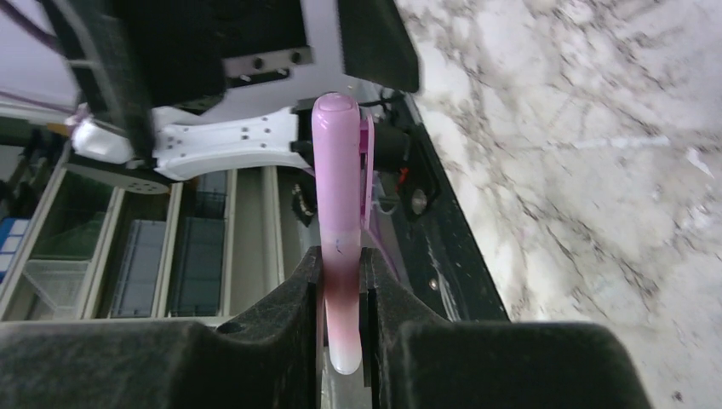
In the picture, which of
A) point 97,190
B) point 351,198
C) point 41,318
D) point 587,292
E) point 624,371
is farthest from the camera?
point 97,190

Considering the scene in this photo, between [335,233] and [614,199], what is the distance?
21.0 centimetres

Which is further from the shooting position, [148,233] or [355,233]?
[148,233]

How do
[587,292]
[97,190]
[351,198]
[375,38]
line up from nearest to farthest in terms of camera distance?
1. [351,198]
2. [375,38]
3. [587,292]
4. [97,190]

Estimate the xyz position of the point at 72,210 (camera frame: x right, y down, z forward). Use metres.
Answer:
(-1.653, 0.022, 2.072)

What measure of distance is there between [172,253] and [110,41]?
2168mm

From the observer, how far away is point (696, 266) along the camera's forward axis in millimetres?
197

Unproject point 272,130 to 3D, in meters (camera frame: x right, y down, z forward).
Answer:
(-0.107, -0.089, 0.433)

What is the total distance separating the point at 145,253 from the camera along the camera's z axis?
6.577 ft

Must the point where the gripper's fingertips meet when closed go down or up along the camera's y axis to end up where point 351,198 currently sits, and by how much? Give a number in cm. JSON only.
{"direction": "up", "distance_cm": 2.1}

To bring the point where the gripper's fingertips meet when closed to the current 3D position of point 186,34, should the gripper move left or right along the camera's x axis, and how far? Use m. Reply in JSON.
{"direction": "left", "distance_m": 0.071}

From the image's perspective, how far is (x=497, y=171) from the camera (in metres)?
0.341

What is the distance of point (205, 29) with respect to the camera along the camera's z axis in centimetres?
16.4

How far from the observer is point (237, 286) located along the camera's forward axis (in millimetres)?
2135

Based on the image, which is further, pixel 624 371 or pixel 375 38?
pixel 375 38

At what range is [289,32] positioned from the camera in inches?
7.69

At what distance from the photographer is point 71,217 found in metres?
2.047

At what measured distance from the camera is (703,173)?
19.8 centimetres

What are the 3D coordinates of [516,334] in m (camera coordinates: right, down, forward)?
(0.014, 0.011, 0.033)

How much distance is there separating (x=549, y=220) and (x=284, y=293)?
0.252m

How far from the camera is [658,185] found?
0.711ft

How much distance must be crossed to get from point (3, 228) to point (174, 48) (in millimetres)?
2464

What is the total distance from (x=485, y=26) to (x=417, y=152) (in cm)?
15.8

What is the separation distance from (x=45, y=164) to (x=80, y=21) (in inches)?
111.49

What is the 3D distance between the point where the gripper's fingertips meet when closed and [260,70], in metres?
0.106

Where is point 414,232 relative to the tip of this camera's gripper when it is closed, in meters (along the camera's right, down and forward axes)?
(0.070, 0.013, 0.315)

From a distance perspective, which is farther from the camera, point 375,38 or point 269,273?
point 269,273
